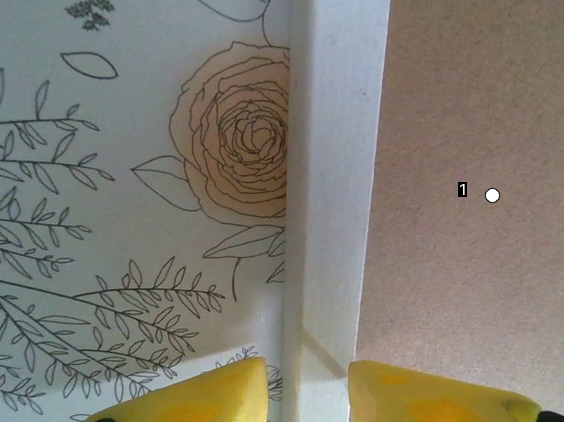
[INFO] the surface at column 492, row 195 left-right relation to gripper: right
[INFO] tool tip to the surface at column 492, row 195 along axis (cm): 2.5
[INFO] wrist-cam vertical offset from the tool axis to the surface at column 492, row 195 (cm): up 3.8
